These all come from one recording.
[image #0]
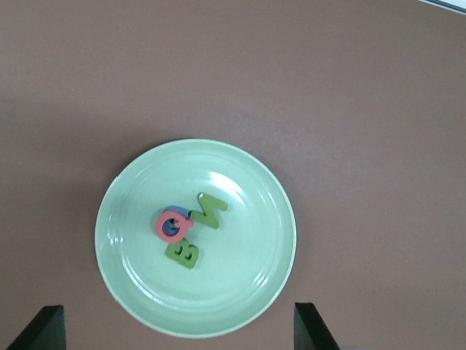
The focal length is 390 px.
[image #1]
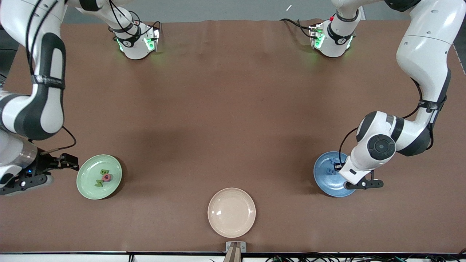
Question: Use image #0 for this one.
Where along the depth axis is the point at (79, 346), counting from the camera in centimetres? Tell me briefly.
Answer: Looks like 40.2 cm.

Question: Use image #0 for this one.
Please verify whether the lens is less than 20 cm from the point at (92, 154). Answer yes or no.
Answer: no

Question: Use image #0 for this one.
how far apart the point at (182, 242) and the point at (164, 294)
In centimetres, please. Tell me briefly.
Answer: Around 5.6 cm.

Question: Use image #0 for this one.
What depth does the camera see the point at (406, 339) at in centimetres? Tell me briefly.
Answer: Roughly 43.4 cm from the viewpoint.

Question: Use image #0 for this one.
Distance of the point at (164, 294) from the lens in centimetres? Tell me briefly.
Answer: That's 39.7 cm.

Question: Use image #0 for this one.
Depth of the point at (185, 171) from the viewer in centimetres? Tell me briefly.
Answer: Estimated at 39.2 cm.

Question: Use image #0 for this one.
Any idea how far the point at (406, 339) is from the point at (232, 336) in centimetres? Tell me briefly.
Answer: Around 19.0 cm, point to point.

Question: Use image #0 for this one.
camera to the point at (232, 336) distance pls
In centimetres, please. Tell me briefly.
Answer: It's about 41.7 cm away.

